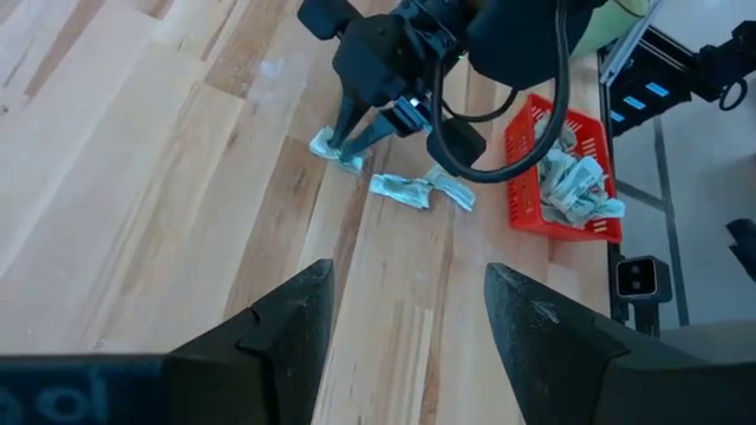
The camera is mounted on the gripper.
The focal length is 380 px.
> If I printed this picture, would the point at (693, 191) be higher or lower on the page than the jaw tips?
higher
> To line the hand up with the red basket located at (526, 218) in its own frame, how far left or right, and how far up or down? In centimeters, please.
right 13.7 centimeters, down 7.9 centimeters
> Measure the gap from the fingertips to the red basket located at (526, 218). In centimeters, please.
approximately 31.0 centimeters
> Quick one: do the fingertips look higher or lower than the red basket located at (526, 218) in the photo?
lower
